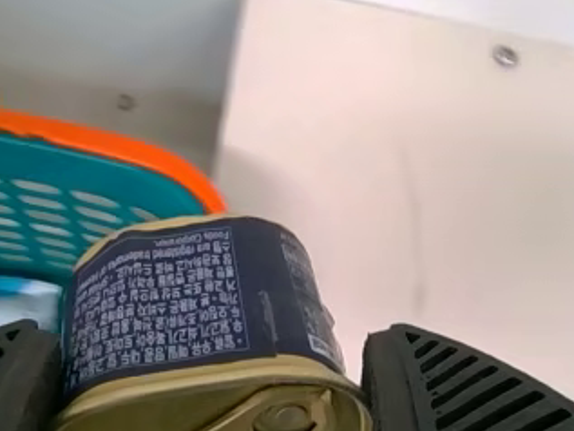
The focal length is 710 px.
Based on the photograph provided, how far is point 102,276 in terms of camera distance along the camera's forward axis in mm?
127

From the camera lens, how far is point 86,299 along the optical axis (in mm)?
125

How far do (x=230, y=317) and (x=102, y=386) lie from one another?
0.023m

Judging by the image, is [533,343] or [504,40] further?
[504,40]

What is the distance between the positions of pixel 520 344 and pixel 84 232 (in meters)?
0.268

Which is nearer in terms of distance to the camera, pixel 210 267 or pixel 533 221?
pixel 210 267

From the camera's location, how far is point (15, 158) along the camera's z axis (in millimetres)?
372

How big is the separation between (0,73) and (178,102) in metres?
0.143

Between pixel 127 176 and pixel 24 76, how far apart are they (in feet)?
0.850

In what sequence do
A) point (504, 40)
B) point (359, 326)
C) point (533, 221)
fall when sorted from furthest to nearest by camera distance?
point (504, 40) > point (533, 221) > point (359, 326)

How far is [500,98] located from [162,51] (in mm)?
245

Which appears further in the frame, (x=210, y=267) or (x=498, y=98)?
(x=498, y=98)

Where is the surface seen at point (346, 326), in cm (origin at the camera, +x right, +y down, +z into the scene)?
(3.3, 6.2, 39.1)

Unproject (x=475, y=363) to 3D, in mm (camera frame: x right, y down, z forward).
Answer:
(29, 23, 108)

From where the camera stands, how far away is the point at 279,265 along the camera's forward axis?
12.6cm

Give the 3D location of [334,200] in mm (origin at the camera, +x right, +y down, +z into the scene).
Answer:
(27, -8, 416)

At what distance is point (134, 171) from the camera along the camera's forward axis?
359mm

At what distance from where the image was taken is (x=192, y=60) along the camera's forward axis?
1.768ft

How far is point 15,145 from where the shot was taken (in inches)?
14.21

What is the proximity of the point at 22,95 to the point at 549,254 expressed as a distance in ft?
1.349

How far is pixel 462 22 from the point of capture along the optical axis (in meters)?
0.469

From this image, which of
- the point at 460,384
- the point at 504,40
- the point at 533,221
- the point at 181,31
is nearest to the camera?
the point at 460,384

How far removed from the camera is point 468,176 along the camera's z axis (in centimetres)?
43.5
